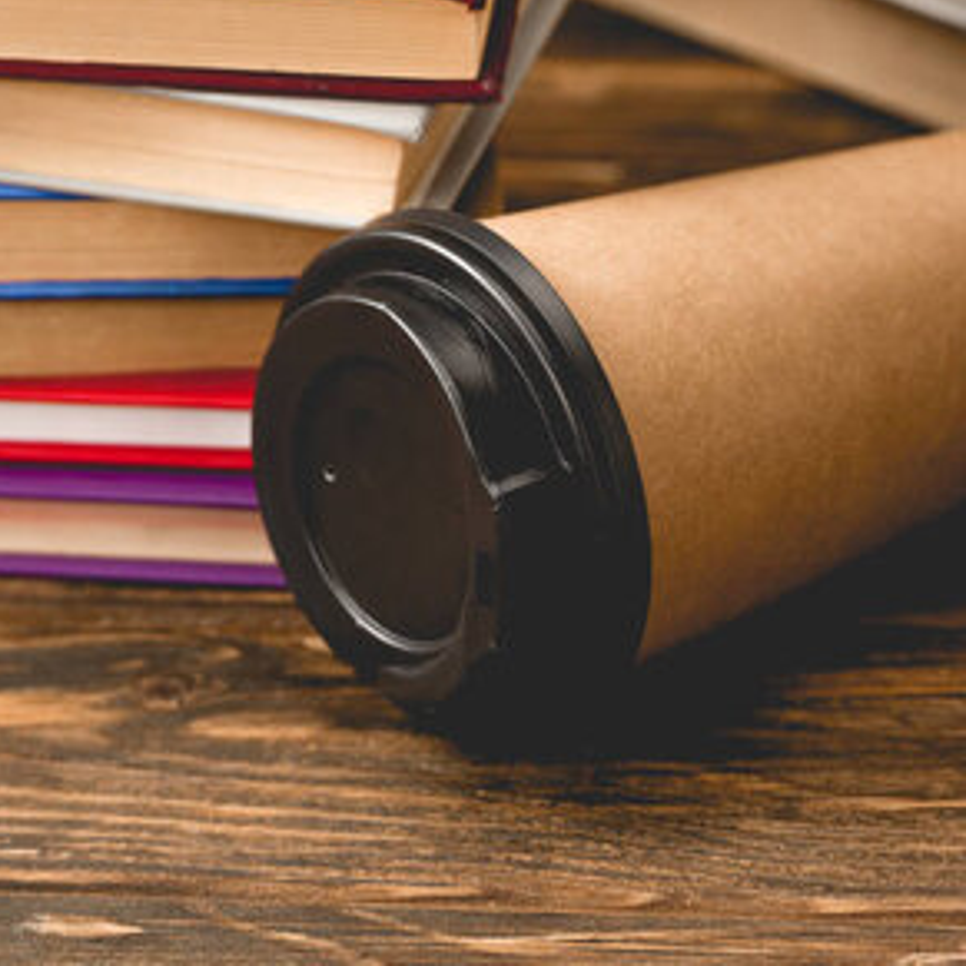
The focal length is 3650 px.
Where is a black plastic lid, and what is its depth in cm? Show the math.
Pixel: (449, 473)
Edges: (363, 234), (536, 712)
Size in the image = √((536 − 363)² + (712 − 234)²) = 508 px
Physical size ≈ 8.3 cm
Depth = focal length × physical size / size in the image = 3650 × 8.3 / 508 = 59.6 cm
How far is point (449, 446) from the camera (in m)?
0.588
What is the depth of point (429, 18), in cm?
61.4
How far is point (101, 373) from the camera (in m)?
0.655
